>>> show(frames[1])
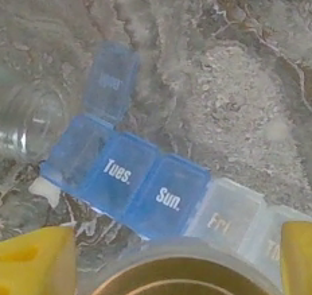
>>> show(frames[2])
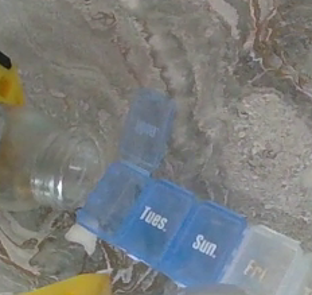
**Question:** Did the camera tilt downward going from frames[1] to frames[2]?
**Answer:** no

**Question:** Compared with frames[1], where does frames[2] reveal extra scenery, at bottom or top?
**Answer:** top

